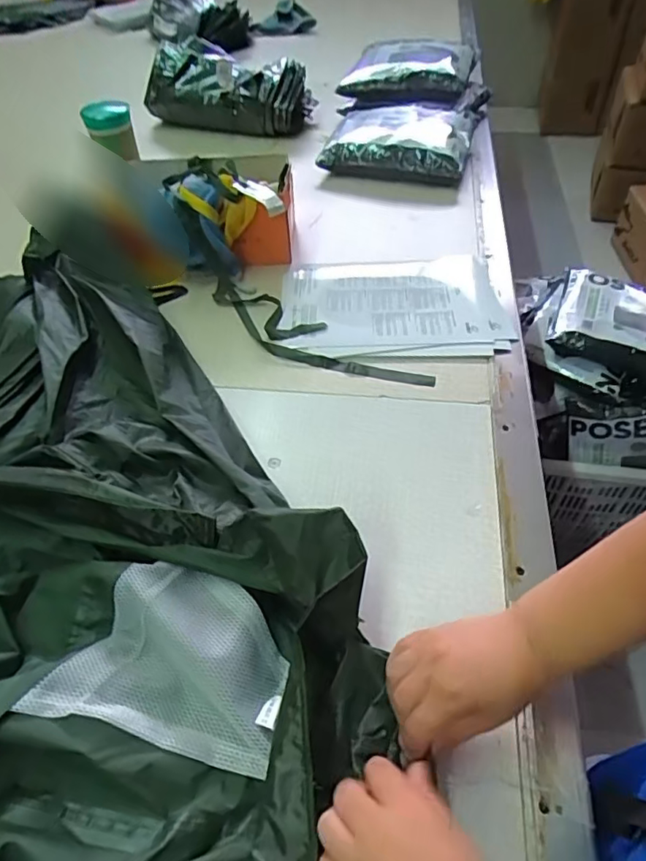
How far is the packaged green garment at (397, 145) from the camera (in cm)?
109.8
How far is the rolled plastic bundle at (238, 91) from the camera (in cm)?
118.7
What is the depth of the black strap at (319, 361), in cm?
75.1
